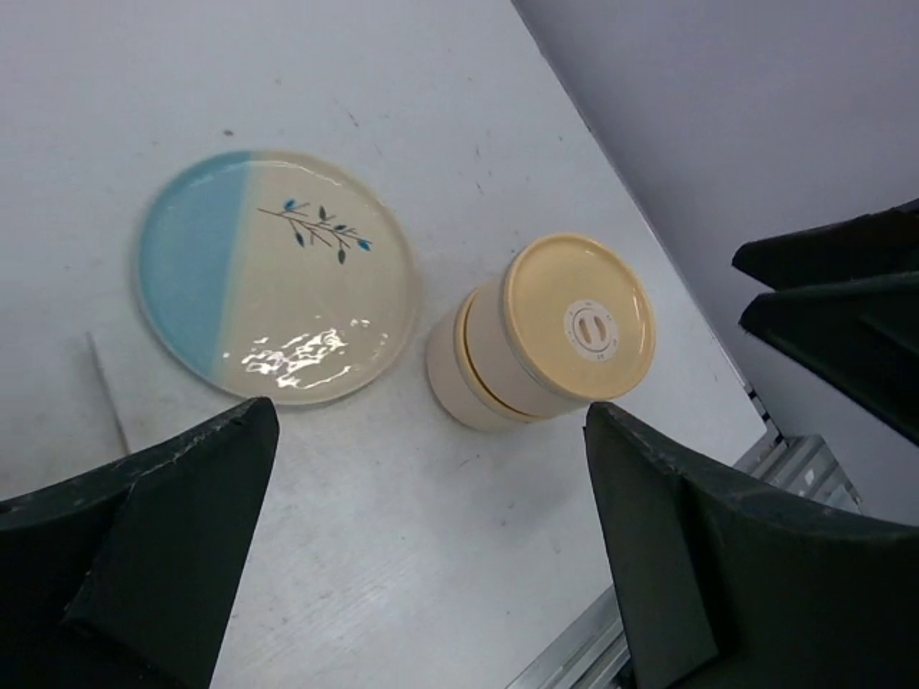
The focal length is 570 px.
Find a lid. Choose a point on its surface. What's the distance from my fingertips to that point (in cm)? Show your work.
Where the fingertips would meet: pixel (428, 413), depth ~ 14.9 cm
Lid: pixel (579, 316), depth ~ 36.7 cm
Ahead = object depth - fingertip depth = 36.7 - 14.9 = 21.8 cm
Right of the fingertips ~ 9.0 cm
Down from the fingertips ~ -3.8 cm
Total distance = sqrt(ahead**2 + right**2 + down**2) = sqrt(21.8**2 + 9.0**2 + (-3.8)**2) = 23.9 cm
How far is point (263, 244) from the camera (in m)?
0.426
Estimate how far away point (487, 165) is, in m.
0.559
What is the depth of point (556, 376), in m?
0.345
